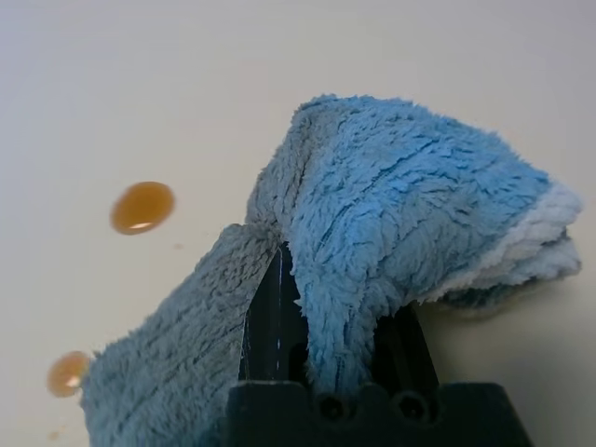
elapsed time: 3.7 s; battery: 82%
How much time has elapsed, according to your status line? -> 3.7 s
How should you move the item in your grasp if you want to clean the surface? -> Press gently and wipe across it
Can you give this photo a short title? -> Cleaning Up Brown Spots
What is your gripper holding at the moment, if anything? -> A fluffy blue cloth
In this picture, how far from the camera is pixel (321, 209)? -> 0.083 m
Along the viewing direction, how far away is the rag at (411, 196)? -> 0.076 m
